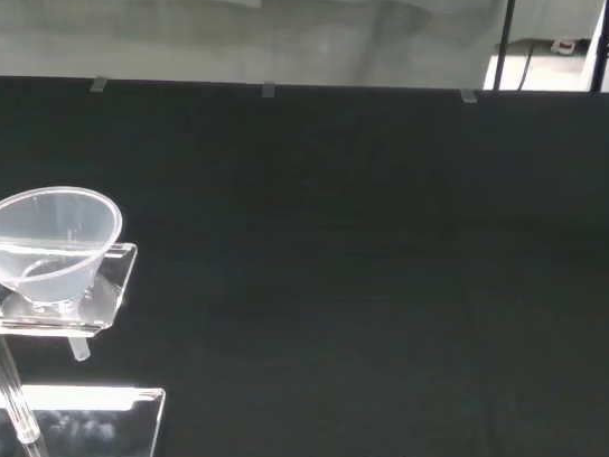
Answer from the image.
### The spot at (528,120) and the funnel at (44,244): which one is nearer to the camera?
the funnel at (44,244)

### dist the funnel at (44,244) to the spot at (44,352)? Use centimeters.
21.1 centimeters

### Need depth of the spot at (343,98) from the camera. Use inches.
40.0 inches

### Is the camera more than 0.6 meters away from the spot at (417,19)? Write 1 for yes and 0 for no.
1

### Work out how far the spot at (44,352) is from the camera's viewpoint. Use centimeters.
62.6 centimeters

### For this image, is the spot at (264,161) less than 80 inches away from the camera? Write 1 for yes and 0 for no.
1

